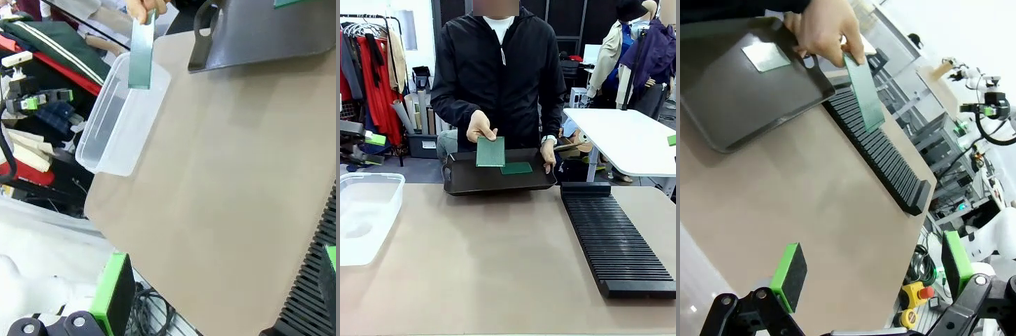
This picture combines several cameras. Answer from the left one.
- which nearer the spot at pixel [208, 53] vs the spot at pixel [88, 234]: the spot at pixel [208, 53]
- which nearer the spot at pixel [311, 243] vs the spot at pixel [22, 17]: the spot at pixel [311, 243]
- which nearer the spot at pixel [327, 10] vs the spot at pixel [30, 215]: the spot at pixel [327, 10]
